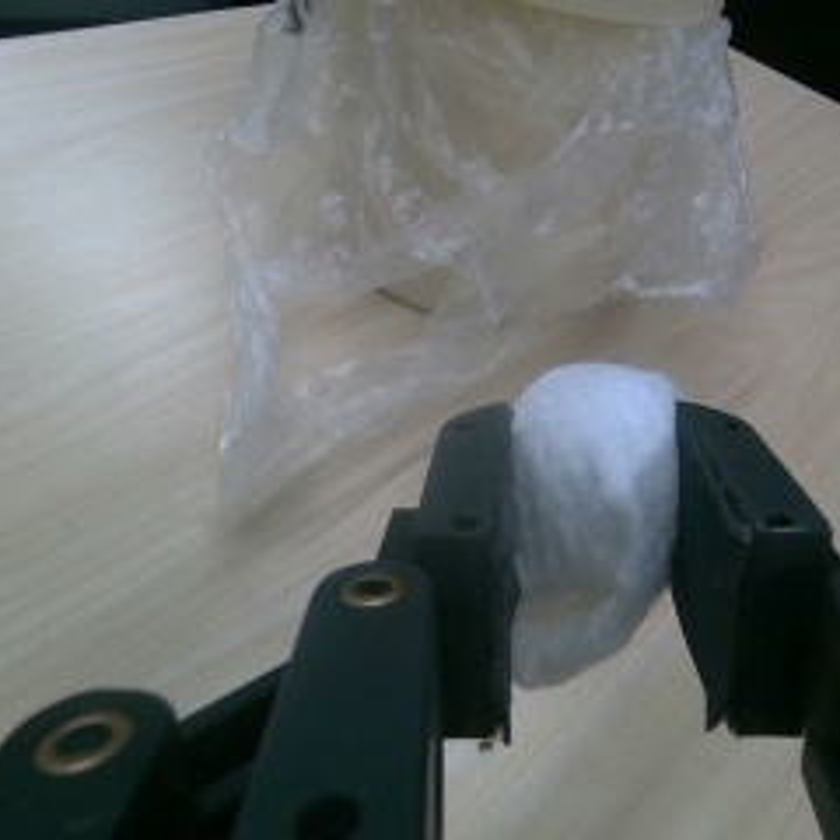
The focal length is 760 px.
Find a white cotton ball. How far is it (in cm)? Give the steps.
Location: (593, 411)
Endpoints: (595, 365), (595, 659)
Size in pixels = 659 - 365 = 294 px
Actual size ~ 3.9 cm
Distance = focal length * actual size / size in pixels = 760 * 3.9 / 294 = 10.1 cm
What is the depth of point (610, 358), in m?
0.30
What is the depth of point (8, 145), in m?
0.32
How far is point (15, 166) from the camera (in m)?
0.31
